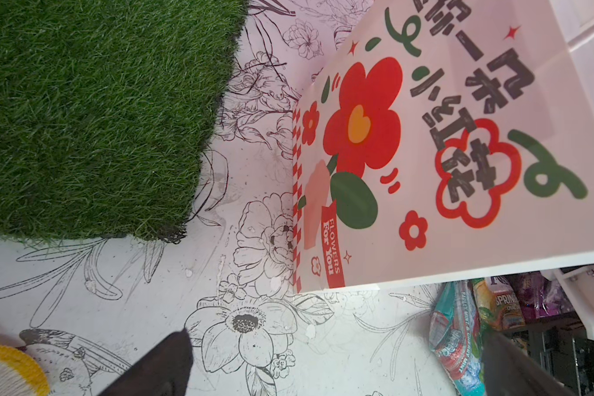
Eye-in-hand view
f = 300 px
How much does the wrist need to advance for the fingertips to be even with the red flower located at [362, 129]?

16.4 cm ahead.

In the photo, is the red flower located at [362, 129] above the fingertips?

Yes.

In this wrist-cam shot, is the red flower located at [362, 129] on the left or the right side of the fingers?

Right.

